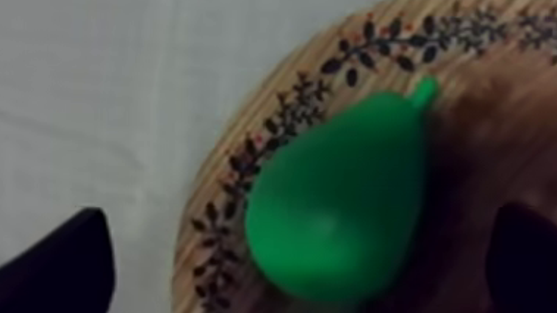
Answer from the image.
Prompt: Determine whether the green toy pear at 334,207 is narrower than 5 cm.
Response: No.

